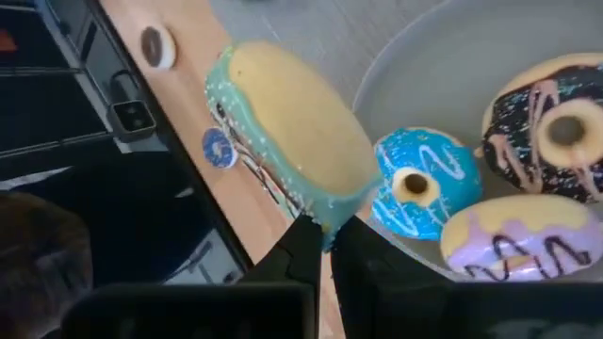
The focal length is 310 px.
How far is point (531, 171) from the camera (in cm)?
16.8
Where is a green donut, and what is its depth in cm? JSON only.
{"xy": [286, 132], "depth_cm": 9.0}
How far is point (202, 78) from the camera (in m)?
0.350
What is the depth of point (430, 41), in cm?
19.9
